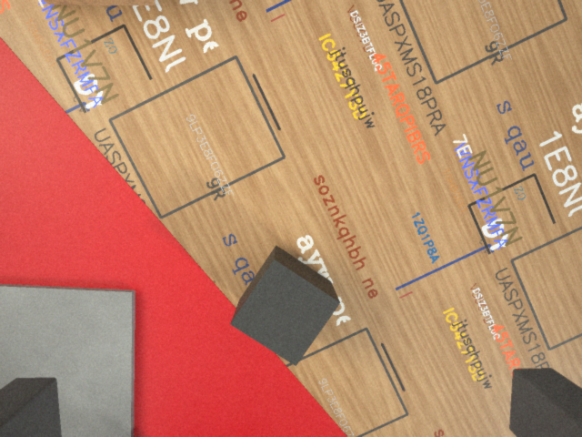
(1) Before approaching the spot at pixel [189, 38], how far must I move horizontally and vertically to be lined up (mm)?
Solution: 54 to the left, then 129 up
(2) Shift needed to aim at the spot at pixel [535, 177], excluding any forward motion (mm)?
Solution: 148 to the right, then 51 up
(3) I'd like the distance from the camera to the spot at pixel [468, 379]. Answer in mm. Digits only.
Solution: 241
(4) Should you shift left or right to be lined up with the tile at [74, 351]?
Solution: left
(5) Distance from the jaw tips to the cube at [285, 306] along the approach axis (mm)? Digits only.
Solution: 102
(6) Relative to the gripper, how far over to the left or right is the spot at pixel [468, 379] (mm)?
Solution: 115 to the right
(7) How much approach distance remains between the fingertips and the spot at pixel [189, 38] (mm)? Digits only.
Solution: 143
